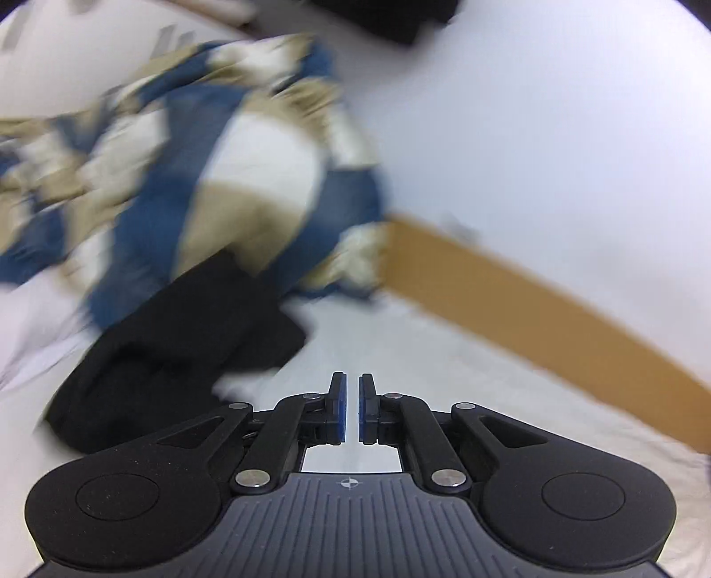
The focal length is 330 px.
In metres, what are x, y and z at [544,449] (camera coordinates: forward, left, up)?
(0.062, -0.043, -0.033)

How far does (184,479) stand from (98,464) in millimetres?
22

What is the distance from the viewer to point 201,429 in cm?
7.6

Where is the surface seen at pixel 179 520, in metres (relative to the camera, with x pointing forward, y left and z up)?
(0.042, 0.028, -0.036)

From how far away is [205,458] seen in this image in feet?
0.199

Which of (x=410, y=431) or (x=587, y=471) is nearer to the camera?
(x=587, y=471)

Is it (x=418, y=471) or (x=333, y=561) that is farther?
(x=418, y=471)

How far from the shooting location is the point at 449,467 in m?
0.060

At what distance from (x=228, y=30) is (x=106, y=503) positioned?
2.939 feet

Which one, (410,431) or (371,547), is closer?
(371,547)

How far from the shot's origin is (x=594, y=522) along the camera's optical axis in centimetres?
3.7

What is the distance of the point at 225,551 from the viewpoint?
37mm

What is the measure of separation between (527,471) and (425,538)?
28 millimetres

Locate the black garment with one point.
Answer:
[177, 347]

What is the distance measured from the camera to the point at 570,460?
5.6cm

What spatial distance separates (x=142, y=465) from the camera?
5.4 cm

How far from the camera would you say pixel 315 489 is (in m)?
0.055

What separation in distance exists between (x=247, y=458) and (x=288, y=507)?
1.9 cm
